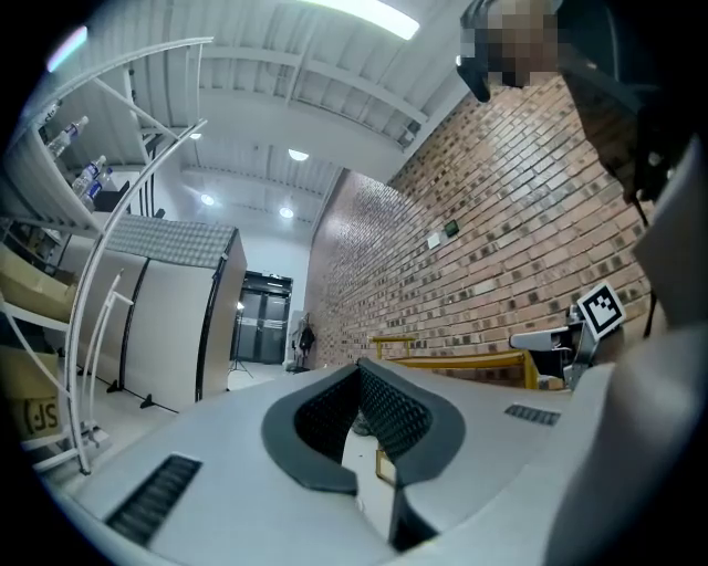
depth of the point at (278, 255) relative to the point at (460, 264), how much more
It's 5.16 m deeper.
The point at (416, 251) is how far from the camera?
Estimated at 1.23 m.
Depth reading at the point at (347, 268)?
Its depth is about 2.49 m.
